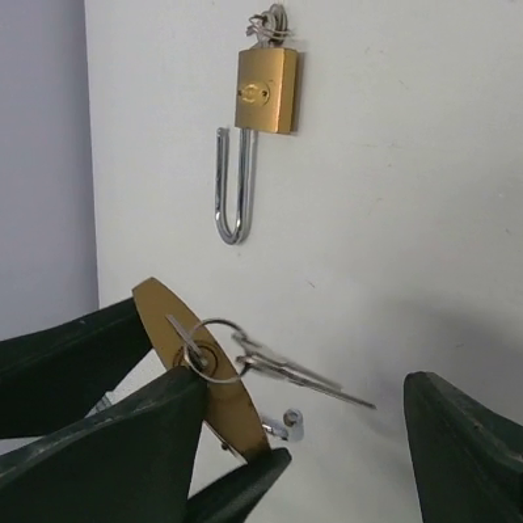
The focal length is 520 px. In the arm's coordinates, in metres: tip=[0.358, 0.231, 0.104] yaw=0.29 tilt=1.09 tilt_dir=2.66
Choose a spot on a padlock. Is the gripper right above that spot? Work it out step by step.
Padlock: at (266, 68)
Spot straight below the gripper: (499, 330)
Error right in the picture: about -0.151 m
Error up in the picture: about 0.124 m
Picture right, in the arm's axes = (cos(yaw), sin(yaw)) = (cos(0.29), sin(0.29)) = (0.958, 0.286)
Picture up, in the arm's axes = (-sin(yaw), cos(yaw)) = (-0.286, 0.958)
Move = error right * picture right + error up * picture up = -0.151 * (0.958, 0.286) + 0.124 * (-0.286, 0.958) = (-0.180, 0.076) m
Target = tip + move = (0.358, 0.231) + (-0.180, 0.076) = (0.178, 0.307) m
Length of the move = sqrt((-0.180)^2 + 0.076^2) = 0.195 m
Lined up (within 0.02 m)? 0.195 >= 0.02, so no
